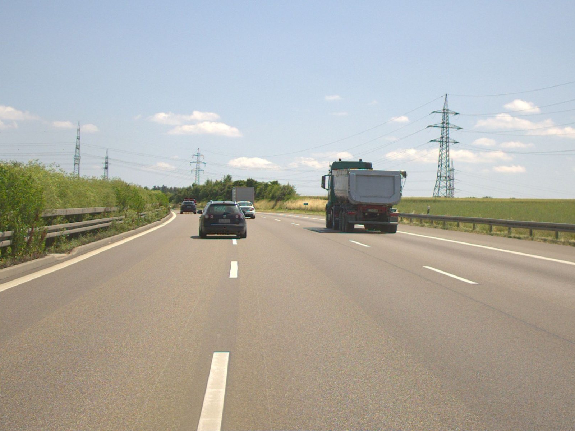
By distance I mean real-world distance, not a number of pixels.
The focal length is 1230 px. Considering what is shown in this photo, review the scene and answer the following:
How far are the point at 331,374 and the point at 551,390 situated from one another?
2.03 m

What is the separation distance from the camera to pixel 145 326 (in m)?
15.1

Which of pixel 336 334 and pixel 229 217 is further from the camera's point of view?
pixel 229 217

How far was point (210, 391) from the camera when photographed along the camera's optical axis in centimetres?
998

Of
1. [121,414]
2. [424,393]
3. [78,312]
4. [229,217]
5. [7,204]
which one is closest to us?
[121,414]

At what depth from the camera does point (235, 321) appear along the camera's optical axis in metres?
15.8

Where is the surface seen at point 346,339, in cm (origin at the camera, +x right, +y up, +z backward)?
(66, -139, -1384)

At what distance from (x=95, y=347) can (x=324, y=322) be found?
3.73 meters

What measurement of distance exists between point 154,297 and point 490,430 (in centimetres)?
1162

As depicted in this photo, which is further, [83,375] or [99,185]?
[99,185]

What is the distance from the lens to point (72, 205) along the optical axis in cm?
3658

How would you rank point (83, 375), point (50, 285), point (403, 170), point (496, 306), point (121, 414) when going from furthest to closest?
point (403, 170), point (50, 285), point (496, 306), point (83, 375), point (121, 414)

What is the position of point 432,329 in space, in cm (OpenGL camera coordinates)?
(178, -139, -1520)

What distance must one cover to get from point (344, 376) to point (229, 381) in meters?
1.01

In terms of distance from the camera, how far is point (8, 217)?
2552cm

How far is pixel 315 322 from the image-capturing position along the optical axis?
15.7m

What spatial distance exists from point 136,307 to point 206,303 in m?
1.23

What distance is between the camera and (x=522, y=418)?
29.2 feet

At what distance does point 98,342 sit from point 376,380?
3945mm

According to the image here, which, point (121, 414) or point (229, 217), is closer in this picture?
point (121, 414)

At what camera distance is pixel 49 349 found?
12782 mm

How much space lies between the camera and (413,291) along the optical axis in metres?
20.9

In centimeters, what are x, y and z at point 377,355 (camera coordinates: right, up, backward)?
(91, -140, -1248)
